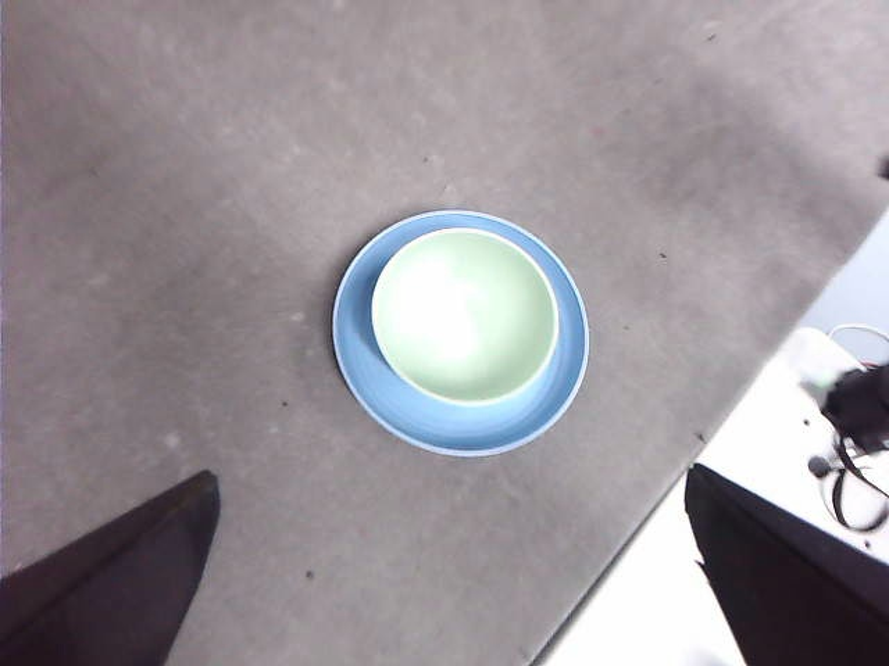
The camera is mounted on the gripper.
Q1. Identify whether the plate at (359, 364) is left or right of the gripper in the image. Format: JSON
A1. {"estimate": "left"}

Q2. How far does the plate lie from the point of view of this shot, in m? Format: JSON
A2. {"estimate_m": 0.479}

